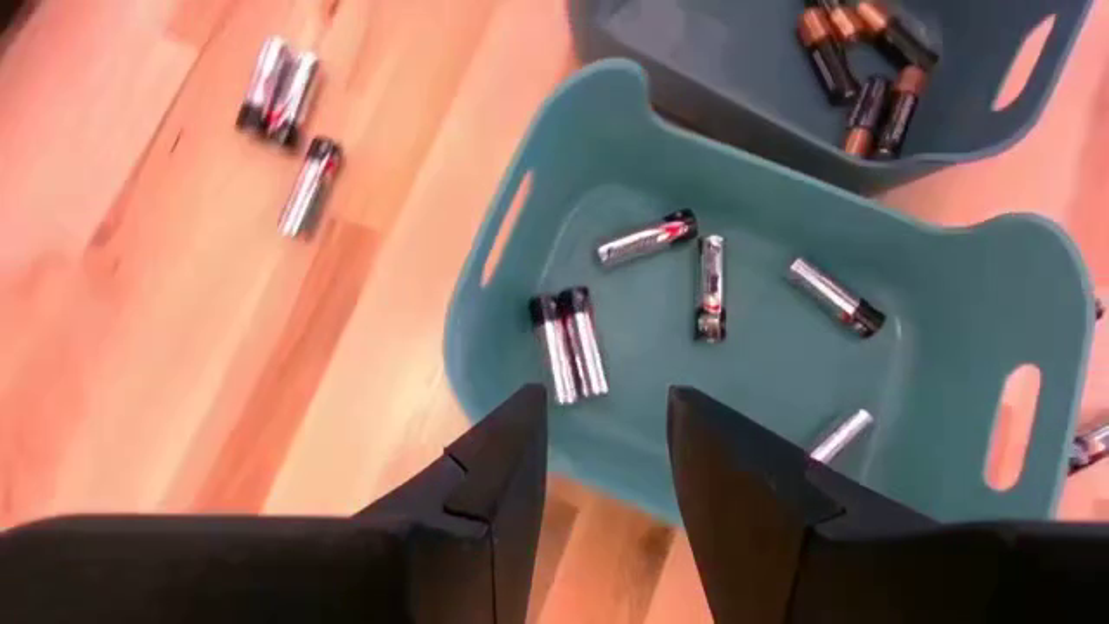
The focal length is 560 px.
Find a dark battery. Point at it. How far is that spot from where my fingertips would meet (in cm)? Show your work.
Where the fingertips would meet: pixel (611, 415), depth ≈ 11.0 cm
Dark battery: pixel (652, 240), depth ≈ 26.0 cm
Ahead = object depth - fingertip depth = 26.0 - 11.0 = 15.0 cm
Right of the fingertips ≈ 3.3 cm
Down from the fingertips ≈ -5.5 cm
Total distance = sqrt(ahead^2 + right^2 + down^2) = sqrt(15.0^2 + 3.3^2 + (-5.5)^2) = 16.3 cm
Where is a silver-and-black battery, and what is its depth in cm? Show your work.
Location: (324, 153)
Edge pixels: (292, 237), (331, 140)
Apparent size = sqrt((331 - 292)^2 + (237 - 140)^2) = 105 px
Physical size ≈ 4.9 cm
Depth = focal length * physical size / apparent size = 560 * 4.9 / 105 = 26.1 cm
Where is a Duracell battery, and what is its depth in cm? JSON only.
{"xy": [815, 28], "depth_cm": 28.2}
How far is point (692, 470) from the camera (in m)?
0.09
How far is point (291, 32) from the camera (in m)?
0.29
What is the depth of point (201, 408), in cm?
25.4
